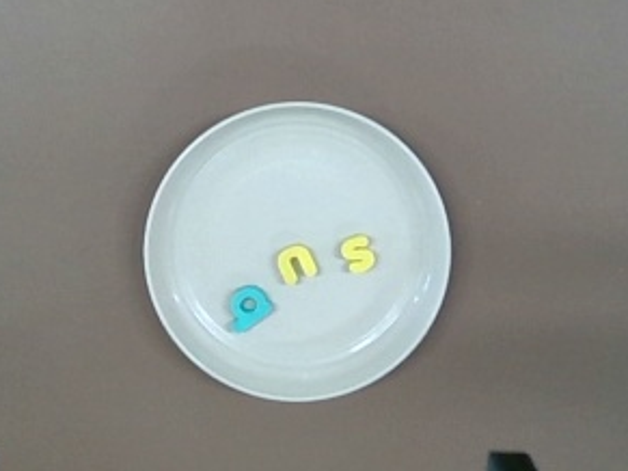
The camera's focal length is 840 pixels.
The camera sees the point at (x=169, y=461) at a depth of 0.599 m.
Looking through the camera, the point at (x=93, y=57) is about 0.539 m away.
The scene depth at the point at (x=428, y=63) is 0.541 m.
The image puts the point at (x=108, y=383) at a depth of 0.587 m.
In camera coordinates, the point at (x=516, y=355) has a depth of 0.582 m.
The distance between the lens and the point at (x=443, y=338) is 0.580 m.
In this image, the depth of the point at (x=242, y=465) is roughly 0.599 m.
